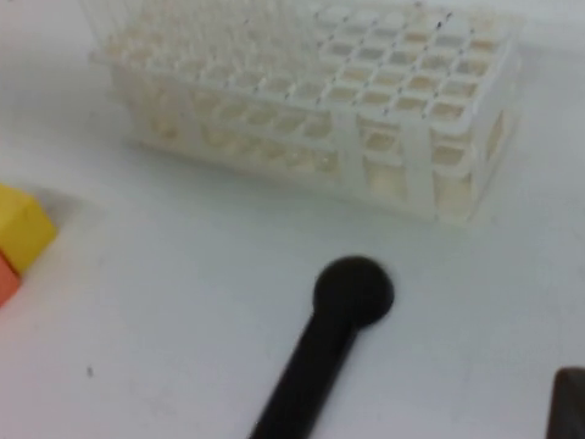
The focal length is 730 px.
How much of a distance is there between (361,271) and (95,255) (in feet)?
0.530

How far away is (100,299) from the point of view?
0.414m

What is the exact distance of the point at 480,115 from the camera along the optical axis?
370 mm

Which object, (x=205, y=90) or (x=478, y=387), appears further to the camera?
(x=205, y=90)

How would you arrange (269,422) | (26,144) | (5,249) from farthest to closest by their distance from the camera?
(26,144)
(5,249)
(269,422)

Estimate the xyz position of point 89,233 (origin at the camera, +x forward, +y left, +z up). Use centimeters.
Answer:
(44.9, 12.3, -0.8)

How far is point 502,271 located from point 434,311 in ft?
0.140

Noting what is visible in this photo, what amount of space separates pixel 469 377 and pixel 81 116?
32.9 centimetres

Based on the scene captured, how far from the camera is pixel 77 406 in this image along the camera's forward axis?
37.5 cm

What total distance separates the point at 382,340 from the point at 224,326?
8.3 centimetres

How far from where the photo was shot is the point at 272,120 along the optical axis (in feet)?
1.384

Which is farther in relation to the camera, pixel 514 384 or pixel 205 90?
pixel 205 90

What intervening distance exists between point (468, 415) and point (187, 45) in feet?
0.843

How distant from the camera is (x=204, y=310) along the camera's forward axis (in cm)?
39.7

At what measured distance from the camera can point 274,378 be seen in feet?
1.194

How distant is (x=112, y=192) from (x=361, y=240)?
0.167m

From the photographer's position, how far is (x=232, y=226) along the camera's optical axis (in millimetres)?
431

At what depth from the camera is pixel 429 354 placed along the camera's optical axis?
357mm

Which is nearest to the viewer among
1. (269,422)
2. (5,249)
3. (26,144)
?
(269,422)

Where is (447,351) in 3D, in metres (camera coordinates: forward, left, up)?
(0.356, -0.075, -0.064)

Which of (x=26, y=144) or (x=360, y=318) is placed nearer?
(x=360, y=318)

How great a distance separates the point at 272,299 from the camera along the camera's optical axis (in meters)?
0.393

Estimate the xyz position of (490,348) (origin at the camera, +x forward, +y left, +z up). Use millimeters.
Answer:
(353, -95, -62)
